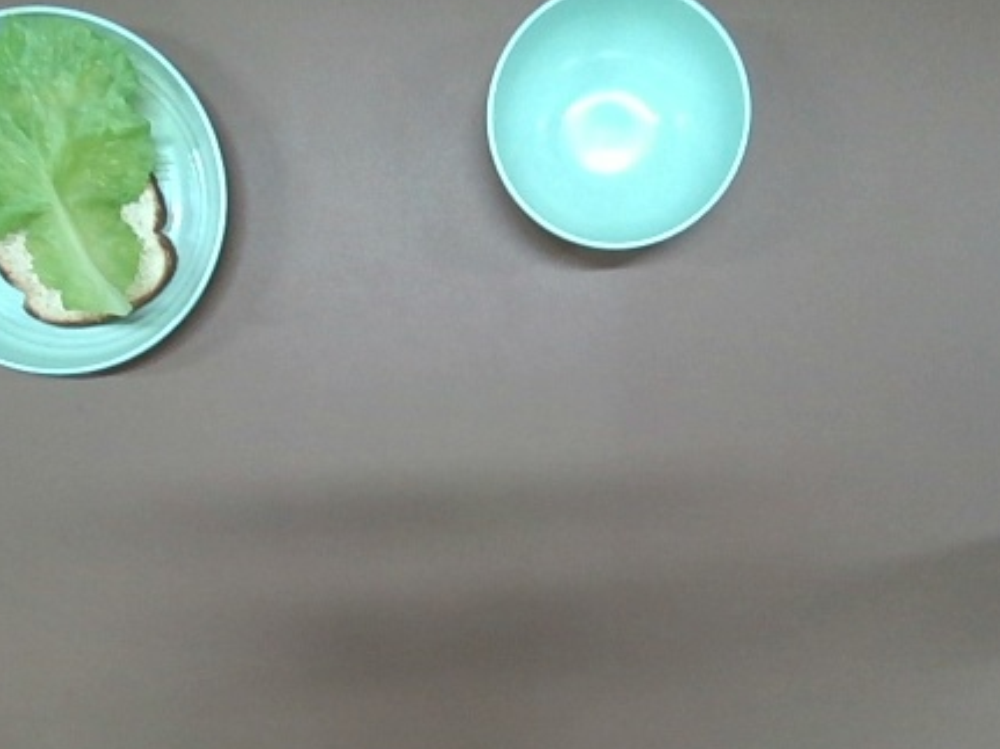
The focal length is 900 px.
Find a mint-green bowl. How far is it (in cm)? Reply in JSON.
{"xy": [618, 98], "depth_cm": 50.4}
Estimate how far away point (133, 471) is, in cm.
54.5
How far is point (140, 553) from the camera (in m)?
0.55
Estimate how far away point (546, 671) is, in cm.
55.9
